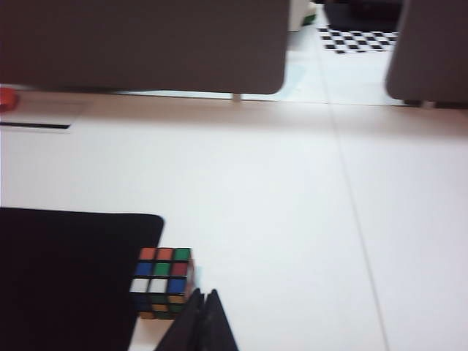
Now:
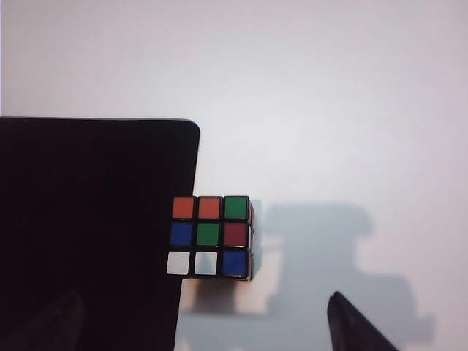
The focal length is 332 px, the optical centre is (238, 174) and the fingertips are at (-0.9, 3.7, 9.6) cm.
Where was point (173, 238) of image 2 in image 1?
[138, 271]
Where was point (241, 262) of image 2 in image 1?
[181, 285]
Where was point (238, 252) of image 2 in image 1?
[180, 280]
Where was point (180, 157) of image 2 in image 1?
[148, 237]
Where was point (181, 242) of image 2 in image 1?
[143, 273]
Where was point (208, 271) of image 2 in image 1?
[159, 290]
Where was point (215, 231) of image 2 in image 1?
[166, 267]
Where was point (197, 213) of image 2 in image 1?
[156, 257]
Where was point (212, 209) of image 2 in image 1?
[166, 254]
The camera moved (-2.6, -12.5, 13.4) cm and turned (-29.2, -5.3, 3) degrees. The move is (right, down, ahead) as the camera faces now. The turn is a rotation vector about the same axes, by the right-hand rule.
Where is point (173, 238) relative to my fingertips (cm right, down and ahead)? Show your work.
Match in image 1: (138, 271)
Lens distortion: small
Corrected for the turn = (138, 271) rotated by (29.2, 5.3, -3) degrees = (173, 102)
Disparity in y = 102 - 238 = -136 px
Pixels from centre = 102 - 174 = -72 px
Depth = (focal length * move down - pixels from centre * move ahead) / disparity = (332 * (-12.5) - (-72) * 13.4) / (-136) = (-4150 - (-964.8)) / (-136) = -3185.2 / (-136) = 23.4 cm
Right of the camera = (x - centre x) * depth / focal length = (173 - 238) * 23.4 / 332 = -4.6 cm
Down from the camera = (y - centre y) * depth / focal length = (238 - 174) * 23.4 / 332 = 4.5 cm
From the fingertips = (right, down, depth) - fingertips = (-4.6, 4.5, 23.4) - (-0.9, 3.7, 9.6) = (-3.7, 0.8, 13.8) cm
Is that point where the fingertips would close? no
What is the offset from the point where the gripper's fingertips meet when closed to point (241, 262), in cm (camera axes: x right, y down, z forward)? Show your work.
Match in image 1: (181, 285)
Lens distortion: small
Corrected for the turn = (181, 285) rotated by (29.2, 5.3, -3) degrees = (216, 113)
Disparity in y = 113 - 262 = -149 px
Pixels from centre = 113 - 174 = -61 px
Depth = (focal length * move down - pixels from centre * move ahead) / disparity = (332 * (-12.5) - (-61) * 13.4) / (-149) = (-4150 - (-817.4)) / (-149) = -3332.6 / (-149) = 22.4 cm
Right of the camera = (x - centre x) * depth / focal length = (241 - 238) * 22.4 / 332 = 0.2 cm
Down from the camera = (y - centre y) * depth / focal length = (262 - 174) * 22.4 / 332 = 5.9 cm
From the fingertips = (right, down, depth) - fingertips = (0.2, 5.9, 22.4) - (-0.9, 3.7, 9.6) = (1.1, 2.2, 12.8) cm
Is that point where the fingertips would close? no
